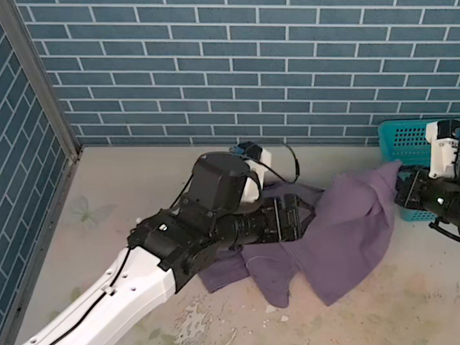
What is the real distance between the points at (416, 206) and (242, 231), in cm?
28.5
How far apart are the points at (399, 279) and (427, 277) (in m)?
0.059
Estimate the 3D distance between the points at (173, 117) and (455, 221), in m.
0.770
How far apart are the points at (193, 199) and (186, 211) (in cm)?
1.9
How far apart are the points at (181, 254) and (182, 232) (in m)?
0.032
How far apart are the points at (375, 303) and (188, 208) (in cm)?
52.5
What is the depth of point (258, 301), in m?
0.969
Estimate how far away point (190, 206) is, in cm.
58.0
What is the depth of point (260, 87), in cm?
112.6
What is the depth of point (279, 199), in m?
0.666
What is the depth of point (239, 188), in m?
0.591
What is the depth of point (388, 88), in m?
1.143
